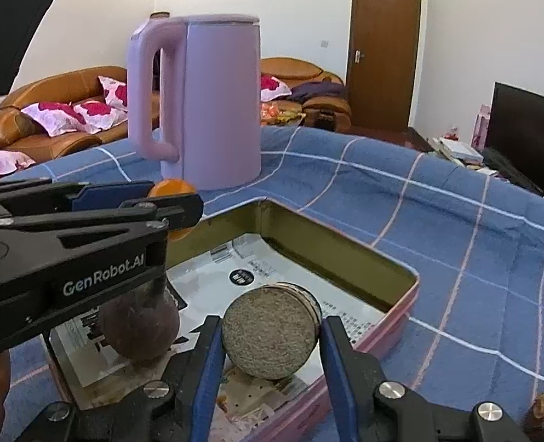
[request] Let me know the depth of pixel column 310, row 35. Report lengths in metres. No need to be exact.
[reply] The z-distance from the camera to pixel column 310, row 35 is 3.70 metres.
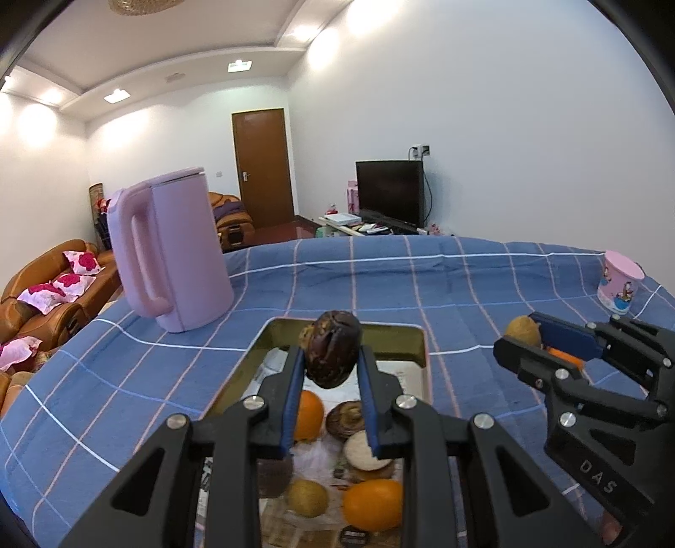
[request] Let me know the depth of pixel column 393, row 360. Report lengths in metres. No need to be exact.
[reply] The z-distance from the camera to pixel column 393, row 360 is 0.24 metres.
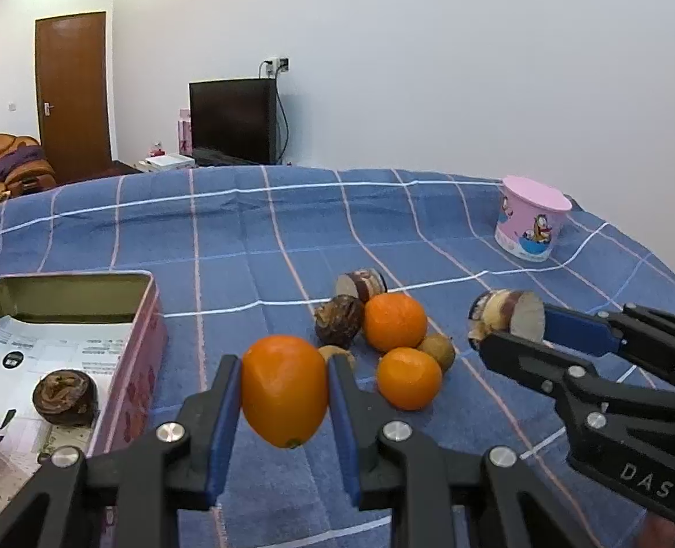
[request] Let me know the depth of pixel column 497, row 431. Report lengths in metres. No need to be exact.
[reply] The z-distance from the camera to pixel column 497, row 431 is 0.19 metres.
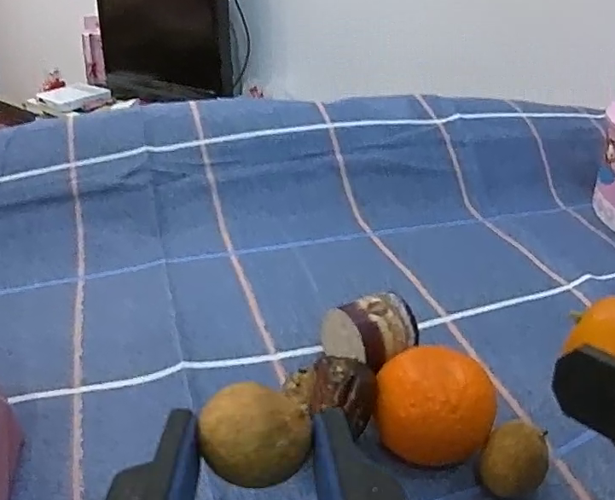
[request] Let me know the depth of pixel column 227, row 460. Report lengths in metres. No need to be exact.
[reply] The z-distance from the camera to pixel column 227, row 460 is 0.11 metres.
